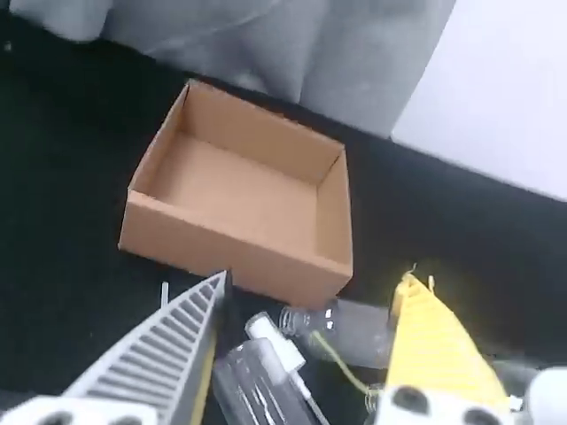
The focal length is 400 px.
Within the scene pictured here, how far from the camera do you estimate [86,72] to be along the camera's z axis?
398mm

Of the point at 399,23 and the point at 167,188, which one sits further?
the point at 399,23

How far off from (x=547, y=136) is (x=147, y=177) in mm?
662

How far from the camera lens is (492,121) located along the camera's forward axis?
680mm

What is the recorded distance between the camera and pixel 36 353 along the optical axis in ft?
0.734

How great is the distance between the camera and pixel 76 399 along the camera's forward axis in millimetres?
72

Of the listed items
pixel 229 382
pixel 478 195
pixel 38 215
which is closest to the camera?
pixel 229 382

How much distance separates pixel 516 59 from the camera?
24.71 inches

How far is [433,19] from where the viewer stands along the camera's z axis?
18.01 inches

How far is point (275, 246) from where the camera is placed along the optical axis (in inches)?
10.62

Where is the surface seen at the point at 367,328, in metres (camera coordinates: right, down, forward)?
(0.067, 0.088, 0.289)

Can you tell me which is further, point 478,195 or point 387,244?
point 478,195

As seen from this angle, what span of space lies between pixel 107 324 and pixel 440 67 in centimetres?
63.0

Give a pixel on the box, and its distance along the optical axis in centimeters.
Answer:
[235, 260], 27.8 centimeters

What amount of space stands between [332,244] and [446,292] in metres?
0.137

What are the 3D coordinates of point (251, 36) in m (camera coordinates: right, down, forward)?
(-0.022, -0.168, 0.399)

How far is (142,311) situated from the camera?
261mm

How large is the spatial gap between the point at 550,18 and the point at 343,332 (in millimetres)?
602
